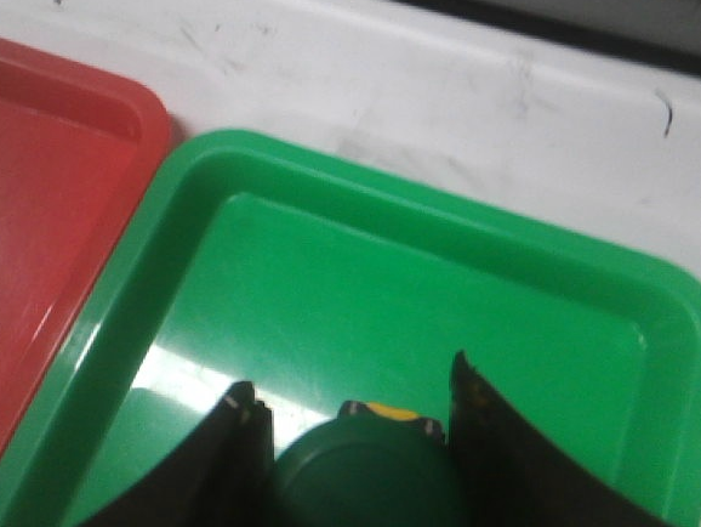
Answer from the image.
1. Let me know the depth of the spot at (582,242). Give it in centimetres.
I'd say 25.8 centimetres.
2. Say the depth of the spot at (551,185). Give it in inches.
It's roughly 11.8 inches from the lens.
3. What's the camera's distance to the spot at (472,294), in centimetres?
The depth is 28.3 centimetres.
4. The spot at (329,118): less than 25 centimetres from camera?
nope
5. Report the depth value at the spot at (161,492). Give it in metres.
Around 0.076 metres.
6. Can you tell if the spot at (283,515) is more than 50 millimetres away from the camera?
yep
